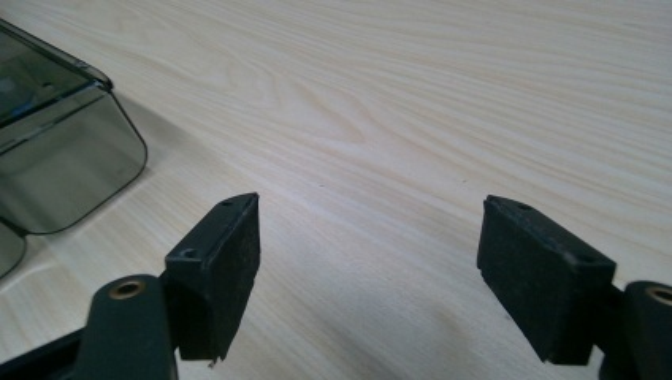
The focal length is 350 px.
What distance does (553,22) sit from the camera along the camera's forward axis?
240mm

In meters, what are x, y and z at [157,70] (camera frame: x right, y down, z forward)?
(-0.123, -0.083, 0.236)

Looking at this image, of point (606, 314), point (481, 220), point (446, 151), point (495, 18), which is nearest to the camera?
point (606, 314)

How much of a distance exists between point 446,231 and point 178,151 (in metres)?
0.141

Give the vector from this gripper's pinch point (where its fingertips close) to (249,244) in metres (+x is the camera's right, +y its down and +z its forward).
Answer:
(-0.031, 0.008, -0.023)

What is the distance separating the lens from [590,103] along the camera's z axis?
184 mm

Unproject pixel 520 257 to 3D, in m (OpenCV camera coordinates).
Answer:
(0.043, 0.016, 0.080)

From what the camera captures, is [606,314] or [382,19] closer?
[606,314]

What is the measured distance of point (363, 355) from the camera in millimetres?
114

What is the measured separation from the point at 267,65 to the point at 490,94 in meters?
0.142

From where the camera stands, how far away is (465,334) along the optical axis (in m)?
0.116

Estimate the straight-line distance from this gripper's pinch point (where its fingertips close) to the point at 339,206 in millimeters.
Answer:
41

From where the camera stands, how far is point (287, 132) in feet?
0.612

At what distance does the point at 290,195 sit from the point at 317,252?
3.3 centimetres

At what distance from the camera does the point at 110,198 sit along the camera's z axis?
6.52 inches

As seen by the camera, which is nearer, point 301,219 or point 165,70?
point 301,219

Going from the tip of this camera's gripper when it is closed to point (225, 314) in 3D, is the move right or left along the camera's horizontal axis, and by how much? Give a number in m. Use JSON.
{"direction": "left", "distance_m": 0.032}

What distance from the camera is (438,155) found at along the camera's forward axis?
0.551 feet

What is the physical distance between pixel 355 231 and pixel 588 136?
0.415 feet

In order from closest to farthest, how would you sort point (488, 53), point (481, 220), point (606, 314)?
point (606, 314), point (481, 220), point (488, 53)

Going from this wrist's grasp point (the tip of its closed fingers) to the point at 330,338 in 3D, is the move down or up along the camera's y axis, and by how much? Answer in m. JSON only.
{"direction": "down", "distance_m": 0.045}

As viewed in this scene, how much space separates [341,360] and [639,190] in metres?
0.144

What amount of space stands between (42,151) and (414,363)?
159 millimetres

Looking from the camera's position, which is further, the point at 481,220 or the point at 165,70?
the point at 165,70

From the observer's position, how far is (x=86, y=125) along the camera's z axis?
142 millimetres

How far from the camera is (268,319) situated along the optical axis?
0.407 ft

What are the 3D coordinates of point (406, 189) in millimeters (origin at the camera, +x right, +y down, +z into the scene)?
(32, 0, 156)
